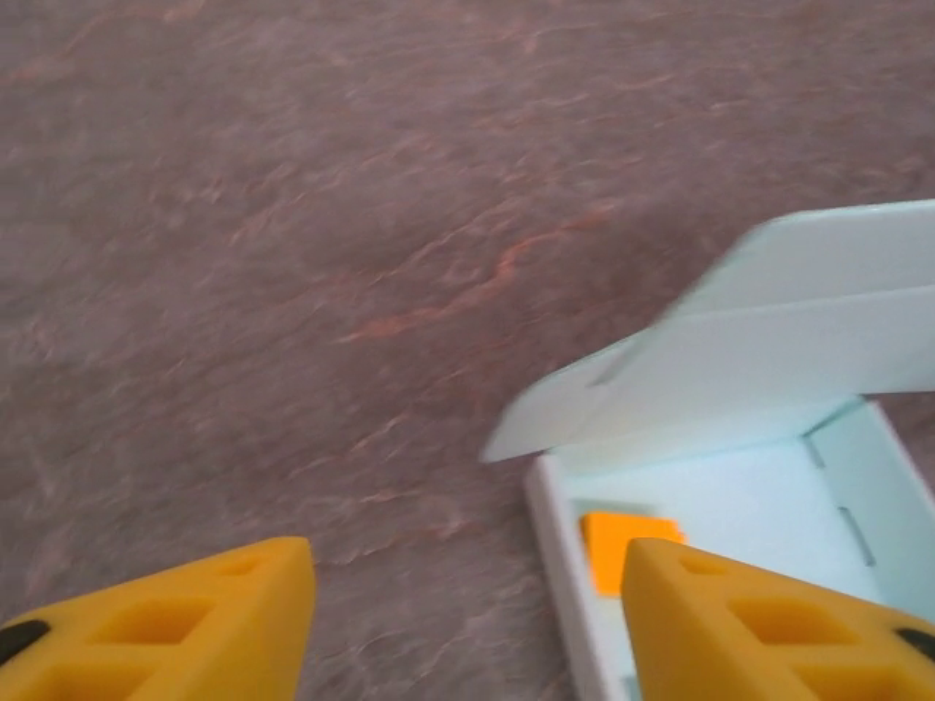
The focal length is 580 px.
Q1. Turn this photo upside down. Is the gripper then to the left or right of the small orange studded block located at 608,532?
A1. Right.

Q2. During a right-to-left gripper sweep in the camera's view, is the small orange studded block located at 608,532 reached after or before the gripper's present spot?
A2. Before.

